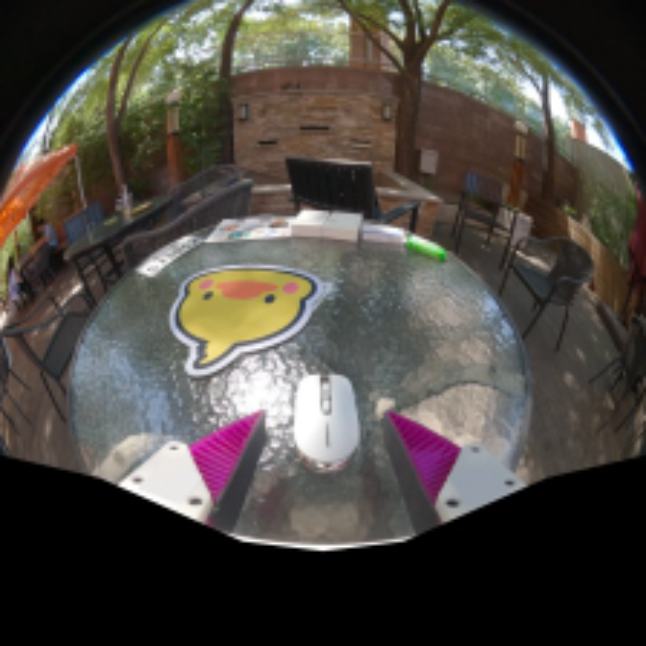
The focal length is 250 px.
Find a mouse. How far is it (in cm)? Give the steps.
Pixel: (327, 419)
Endpoints: (295, 423), (356, 423)
Size in the image = 356 − 295 = 61 px
Real size ≈ 5.3 cm
Distance = focal length × real size / size in the image = 250 × 5.3 / 61 = 21.7 cm
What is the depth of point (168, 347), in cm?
29.0
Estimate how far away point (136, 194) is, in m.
2.933
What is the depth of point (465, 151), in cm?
330.2
